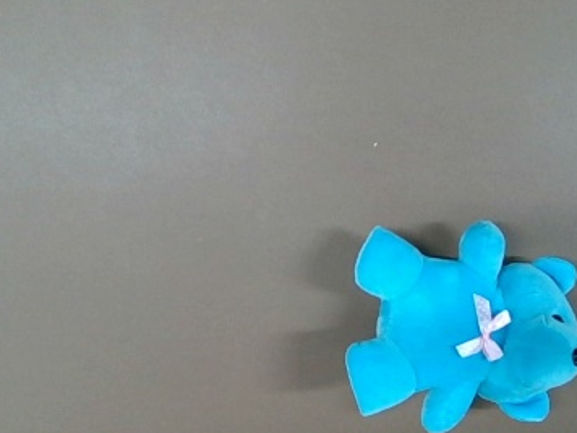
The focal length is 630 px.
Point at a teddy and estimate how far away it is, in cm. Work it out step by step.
Pixel: (485, 326)
Endpoints: (376, 332), (576, 319)
Size in the image = sqrt((576 - 376)^2 + (332 - 319)^2) = 200 px
True size ≈ 16.2 cm
Distance = focal length * true size / size in the image = 630 * 16.2 / 200 = 51.0 cm
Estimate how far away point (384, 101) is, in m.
0.516
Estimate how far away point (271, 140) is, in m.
0.527
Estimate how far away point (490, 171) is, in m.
0.520
